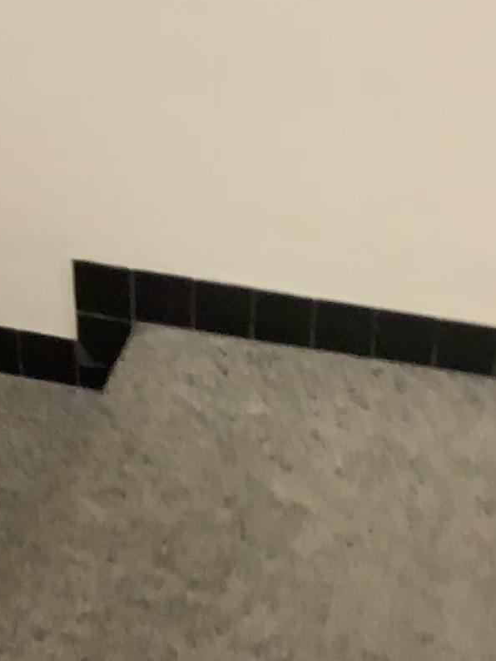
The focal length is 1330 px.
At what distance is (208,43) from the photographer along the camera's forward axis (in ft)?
6.21

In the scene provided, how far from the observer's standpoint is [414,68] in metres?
1.84

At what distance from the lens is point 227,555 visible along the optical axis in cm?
178

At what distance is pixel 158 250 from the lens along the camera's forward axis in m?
2.11

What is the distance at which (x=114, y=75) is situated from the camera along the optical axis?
6.40ft

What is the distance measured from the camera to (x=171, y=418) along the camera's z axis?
2021mm

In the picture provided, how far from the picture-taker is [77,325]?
2.22 m

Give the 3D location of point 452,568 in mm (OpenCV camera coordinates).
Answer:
(275, 320, 1764)

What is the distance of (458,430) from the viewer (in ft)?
6.55

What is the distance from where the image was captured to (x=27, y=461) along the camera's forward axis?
2152mm
